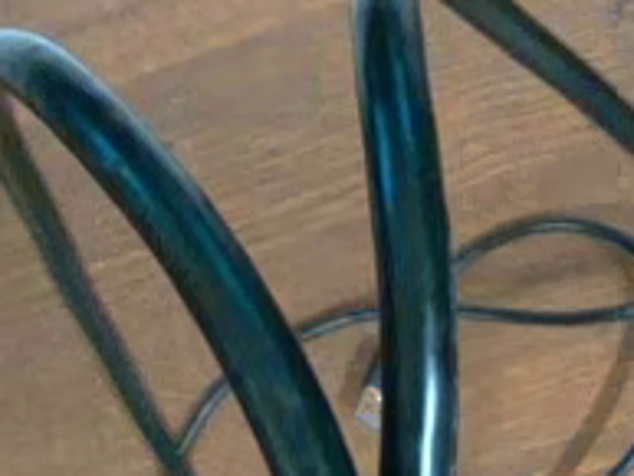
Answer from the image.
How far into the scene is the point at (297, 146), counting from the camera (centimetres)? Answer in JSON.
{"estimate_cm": 47.9}
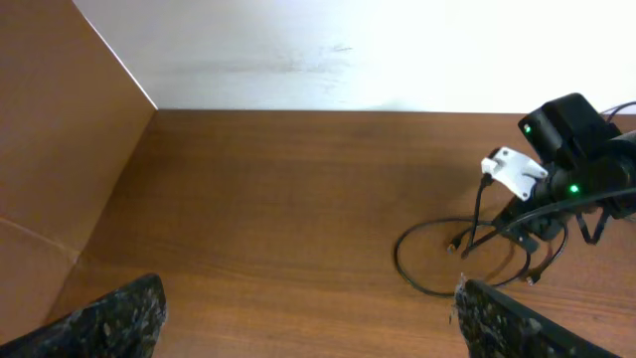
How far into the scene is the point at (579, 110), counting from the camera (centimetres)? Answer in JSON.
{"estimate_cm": 35.1}
